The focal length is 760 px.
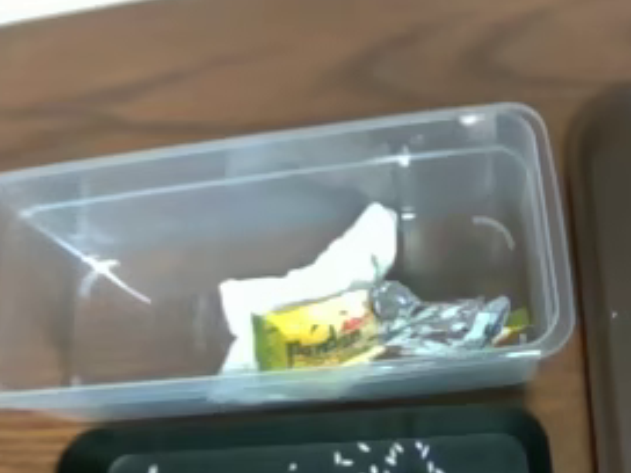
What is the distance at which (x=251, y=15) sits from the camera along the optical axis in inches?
22.51

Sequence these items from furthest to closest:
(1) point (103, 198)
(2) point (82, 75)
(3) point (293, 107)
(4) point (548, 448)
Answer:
1. (2) point (82, 75)
2. (3) point (293, 107)
3. (1) point (103, 198)
4. (4) point (548, 448)

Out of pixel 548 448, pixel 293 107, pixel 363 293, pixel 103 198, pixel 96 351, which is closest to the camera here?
pixel 548 448

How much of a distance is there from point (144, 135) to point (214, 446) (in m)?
0.23

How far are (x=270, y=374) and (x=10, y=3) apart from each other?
1.353ft

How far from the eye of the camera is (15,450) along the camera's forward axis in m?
0.48

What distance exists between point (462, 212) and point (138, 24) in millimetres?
297

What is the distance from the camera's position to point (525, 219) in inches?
16.19

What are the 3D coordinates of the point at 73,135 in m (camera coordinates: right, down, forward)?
(-0.173, -0.071, 0.567)

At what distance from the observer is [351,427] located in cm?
42.2

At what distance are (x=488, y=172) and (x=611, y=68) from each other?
0.14m

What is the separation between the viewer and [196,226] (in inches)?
19.04

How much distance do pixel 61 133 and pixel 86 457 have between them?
9.67 inches

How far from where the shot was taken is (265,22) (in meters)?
0.57

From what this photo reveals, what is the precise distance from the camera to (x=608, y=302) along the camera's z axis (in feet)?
1.37

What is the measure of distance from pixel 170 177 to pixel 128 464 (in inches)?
6.78

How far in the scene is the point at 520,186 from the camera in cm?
40.6

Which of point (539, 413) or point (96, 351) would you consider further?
point (96, 351)

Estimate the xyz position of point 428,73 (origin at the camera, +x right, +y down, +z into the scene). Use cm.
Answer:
(7.7, -11.0, 51.4)

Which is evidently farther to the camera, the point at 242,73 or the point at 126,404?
the point at 242,73

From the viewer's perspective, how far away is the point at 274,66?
54.8cm

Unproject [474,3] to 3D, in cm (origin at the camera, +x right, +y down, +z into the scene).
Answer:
(11.1, -16.1, 52.8)
